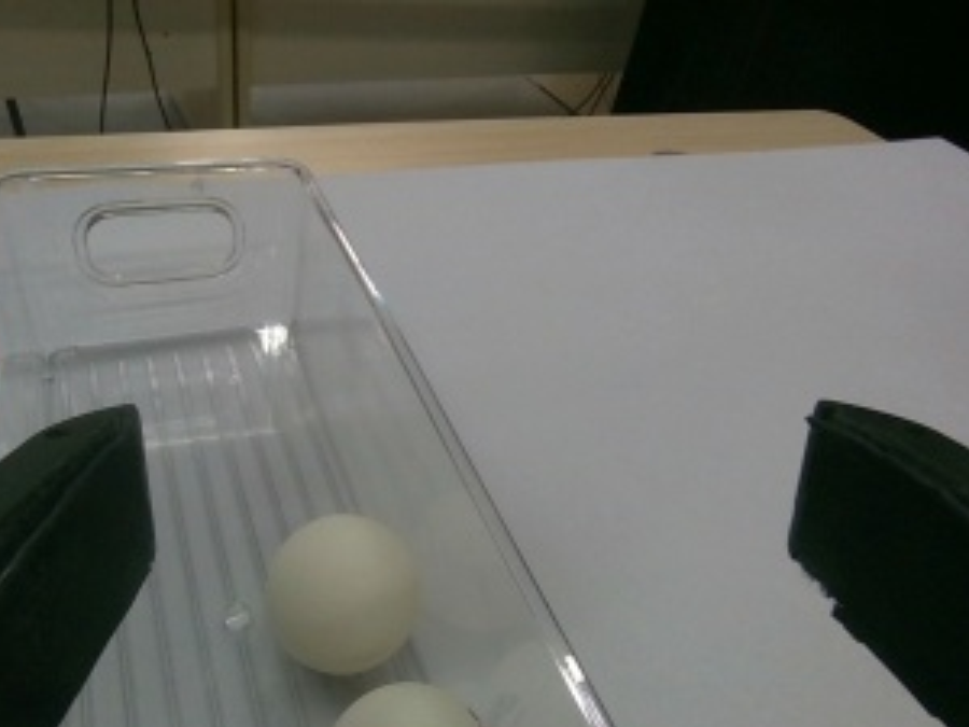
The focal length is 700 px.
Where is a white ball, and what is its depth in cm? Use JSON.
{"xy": [340, 573], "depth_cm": 17.2}
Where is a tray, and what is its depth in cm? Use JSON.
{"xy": [179, 298], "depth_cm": 26.9}
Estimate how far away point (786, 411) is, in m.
0.30
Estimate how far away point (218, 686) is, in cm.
18.8
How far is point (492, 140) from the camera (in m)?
0.49
